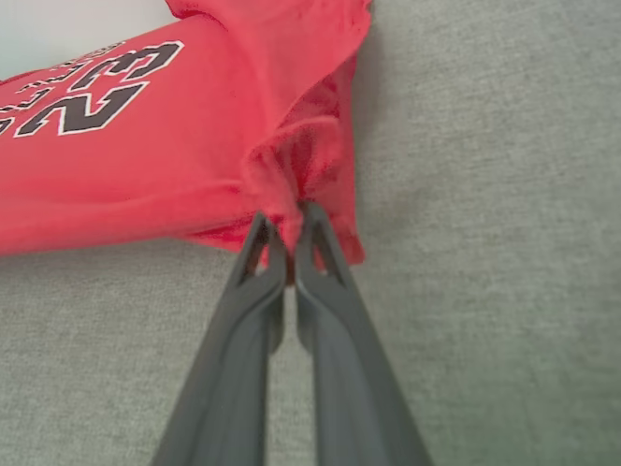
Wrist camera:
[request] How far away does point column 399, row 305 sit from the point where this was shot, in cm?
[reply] Around 13.6 cm.
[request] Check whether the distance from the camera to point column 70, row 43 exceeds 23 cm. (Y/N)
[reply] Y
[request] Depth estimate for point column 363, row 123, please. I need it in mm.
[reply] Its depth is about 174 mm.
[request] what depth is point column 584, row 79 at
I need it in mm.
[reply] Roughly 151 mm from the viewpoint.
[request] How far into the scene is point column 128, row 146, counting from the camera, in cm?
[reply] Point column 128, row 146 sits about 17.1 cm away.
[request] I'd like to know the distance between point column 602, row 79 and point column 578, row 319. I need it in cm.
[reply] About 8.3 cm apart.
